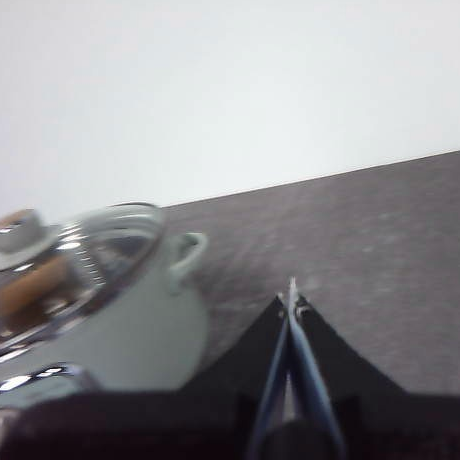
[request] Tell me whether the steamer at (111, 321) is above or below the gripper axis in the wrist view, and how far.
[reply] down: 12.6 centimeters
[request] Tell me the distance between the camera and the steamer at (111, 321).
[reply] 34.6 centimeters
[request] how far left-right is the steamer at (111, 321) relative to the hand
[reply] left: 13.6 centimeters
